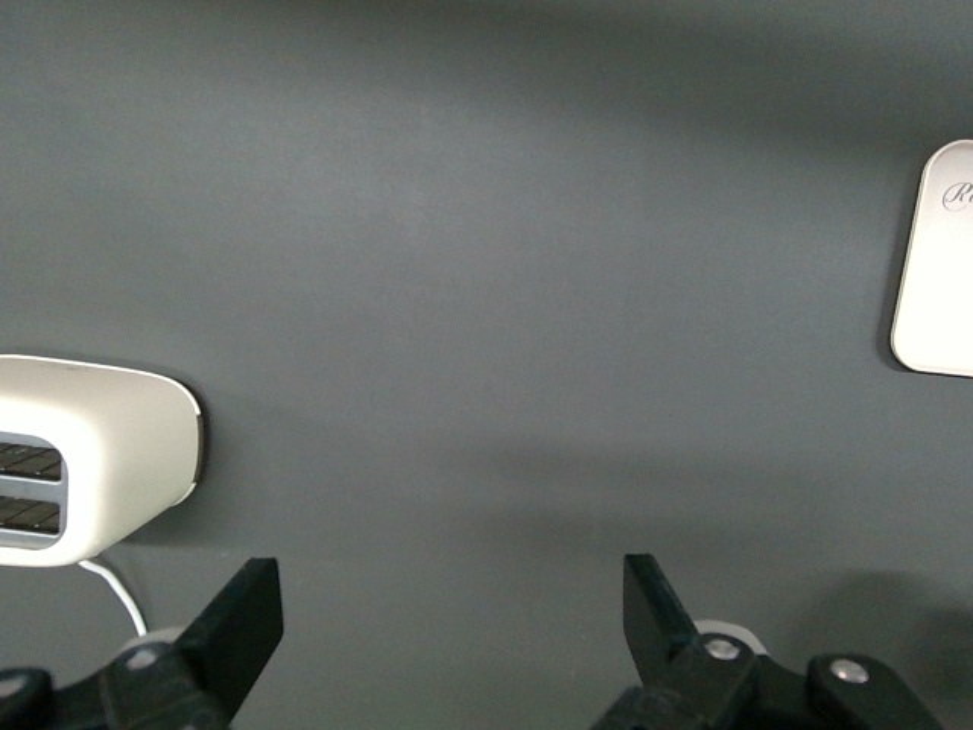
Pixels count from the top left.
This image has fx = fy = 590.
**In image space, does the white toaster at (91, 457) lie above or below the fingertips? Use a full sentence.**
The white toaster at (91, 457) appears above the fingertips in the 2D image.

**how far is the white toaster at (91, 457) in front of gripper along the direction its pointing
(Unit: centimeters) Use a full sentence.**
The forward distance from the fingertips along the gripper's pointing direction to the white toaster at (91, 457) is 26.2 centimeters.

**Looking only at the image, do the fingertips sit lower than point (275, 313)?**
Yes.

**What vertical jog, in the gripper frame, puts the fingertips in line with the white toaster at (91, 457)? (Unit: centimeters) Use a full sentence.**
For the arm to point straight at the white toaster at (91, 457), its up/down shift in the tool frame is 2.4 centimeters down.

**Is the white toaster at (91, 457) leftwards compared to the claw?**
Yes

